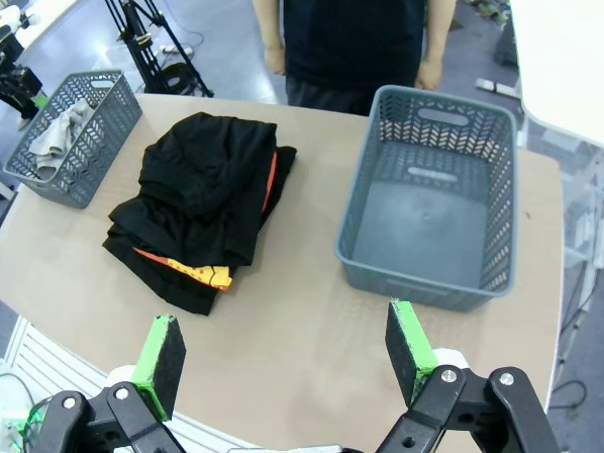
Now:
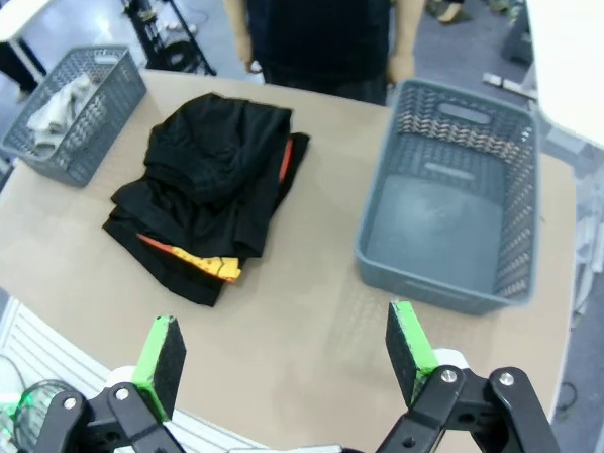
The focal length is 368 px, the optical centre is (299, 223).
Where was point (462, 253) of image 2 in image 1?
[447, 252]
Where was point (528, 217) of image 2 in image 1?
[507, 212]
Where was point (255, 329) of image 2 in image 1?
[248, 334]
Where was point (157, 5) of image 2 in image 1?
[151, 29]
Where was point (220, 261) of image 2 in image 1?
[212, 270]
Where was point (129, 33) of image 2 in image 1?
[127, 58]
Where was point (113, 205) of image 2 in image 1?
[111, 223]
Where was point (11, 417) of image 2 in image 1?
[20, 432]
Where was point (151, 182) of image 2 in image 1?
[145, 199]
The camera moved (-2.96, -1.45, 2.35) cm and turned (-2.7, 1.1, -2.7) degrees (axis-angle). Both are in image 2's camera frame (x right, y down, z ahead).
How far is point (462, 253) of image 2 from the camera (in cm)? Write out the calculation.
In image 1: (447, 252)
Lens distortion: too large to triangulate
Estimated depth ≈ 51.9 cm
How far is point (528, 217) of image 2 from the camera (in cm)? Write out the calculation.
In image 1: (507, 212)
Lens distortion: too large to triangulate
Estimated depth ≈ 42.5 cm
